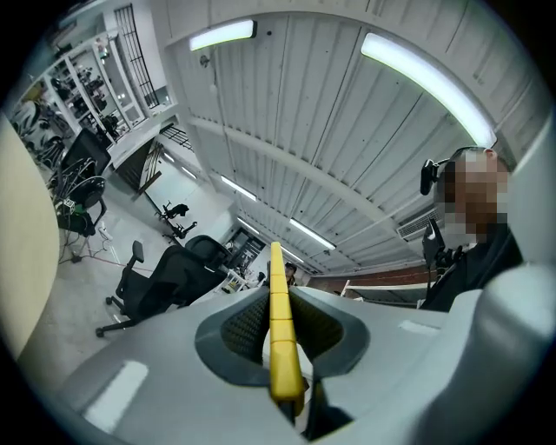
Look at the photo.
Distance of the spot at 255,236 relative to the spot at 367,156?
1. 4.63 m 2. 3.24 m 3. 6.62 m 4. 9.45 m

1. 4.63 m

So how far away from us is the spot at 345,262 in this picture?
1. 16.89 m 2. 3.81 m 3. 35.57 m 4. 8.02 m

2. 3.81 m

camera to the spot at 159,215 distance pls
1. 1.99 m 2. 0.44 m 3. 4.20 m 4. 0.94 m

3. 4.20 m

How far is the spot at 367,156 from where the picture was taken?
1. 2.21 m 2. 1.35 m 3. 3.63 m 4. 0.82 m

2. 1.35 m

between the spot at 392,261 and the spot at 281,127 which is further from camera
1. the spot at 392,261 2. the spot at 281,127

1. the spot at 392,261

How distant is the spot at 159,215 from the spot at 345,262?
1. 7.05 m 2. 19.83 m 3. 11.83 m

1. 7.05 m

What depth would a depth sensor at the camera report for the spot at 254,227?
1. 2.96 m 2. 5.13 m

2. 5.13 m

